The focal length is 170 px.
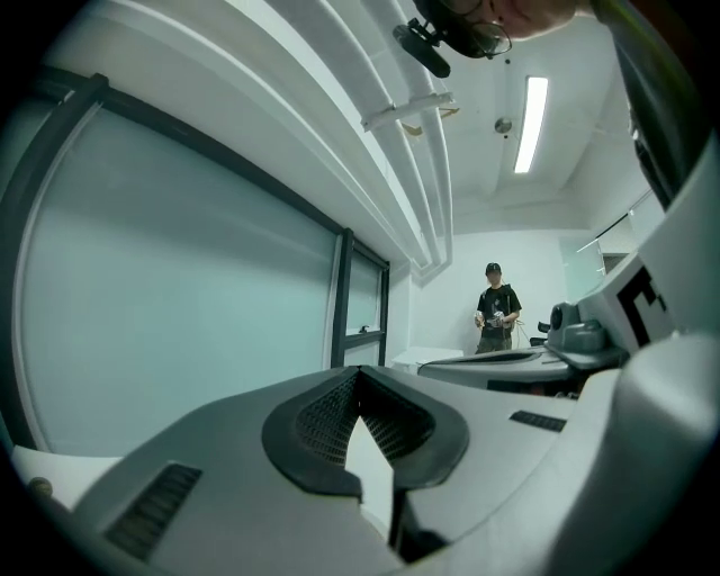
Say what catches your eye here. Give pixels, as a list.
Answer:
- standing person (495, 311)

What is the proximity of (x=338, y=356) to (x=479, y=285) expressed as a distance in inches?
92.98

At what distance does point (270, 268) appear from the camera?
0.815 m

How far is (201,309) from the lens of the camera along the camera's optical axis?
527 millimetres

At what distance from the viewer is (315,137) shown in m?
0.595

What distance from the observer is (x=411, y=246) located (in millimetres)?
2052

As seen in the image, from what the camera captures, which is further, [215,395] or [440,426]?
[215,395]

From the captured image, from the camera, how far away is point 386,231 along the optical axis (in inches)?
50.56

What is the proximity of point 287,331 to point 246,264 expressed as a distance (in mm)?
423

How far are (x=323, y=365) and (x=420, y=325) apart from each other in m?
1.961

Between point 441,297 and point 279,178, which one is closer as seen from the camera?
point 279,178

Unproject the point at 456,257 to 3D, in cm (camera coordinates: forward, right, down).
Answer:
(255.4, 160.7, -49.2)

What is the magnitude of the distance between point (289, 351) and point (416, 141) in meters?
1.409

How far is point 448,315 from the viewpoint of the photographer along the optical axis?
8.051ft

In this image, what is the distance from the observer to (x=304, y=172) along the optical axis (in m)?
0.703

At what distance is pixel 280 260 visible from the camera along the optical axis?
2.858ft

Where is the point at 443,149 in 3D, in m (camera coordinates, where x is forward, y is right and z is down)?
(0.696, 0.450, -0.729)

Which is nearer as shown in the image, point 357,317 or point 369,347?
point 357,317
